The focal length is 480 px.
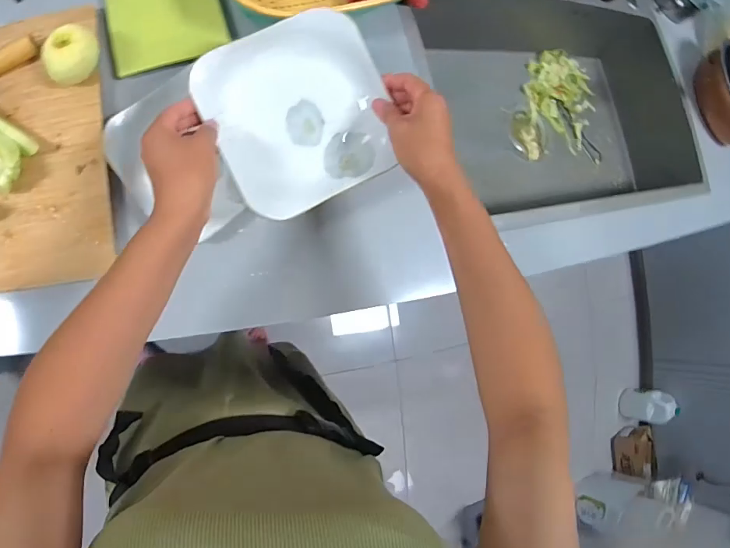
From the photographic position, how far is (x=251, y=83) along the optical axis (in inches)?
16.85

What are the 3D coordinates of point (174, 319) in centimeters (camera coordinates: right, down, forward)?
(-21.3, 5.4, 51.0)

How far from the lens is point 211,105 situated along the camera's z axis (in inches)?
16.33

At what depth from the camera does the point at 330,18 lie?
0.43 metres

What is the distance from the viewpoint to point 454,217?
0.41m

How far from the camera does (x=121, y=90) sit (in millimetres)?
505

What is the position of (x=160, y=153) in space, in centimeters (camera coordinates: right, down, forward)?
(-15.9, -9.5, 34.5)

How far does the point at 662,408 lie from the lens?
1.45 m

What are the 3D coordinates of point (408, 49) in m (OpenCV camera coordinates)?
(0.071, -0.300, 0.603)

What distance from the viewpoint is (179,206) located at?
341mm

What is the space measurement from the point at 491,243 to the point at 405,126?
13.2 cm

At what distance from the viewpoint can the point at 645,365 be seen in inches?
61.27

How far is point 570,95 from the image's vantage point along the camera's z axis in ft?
3.02
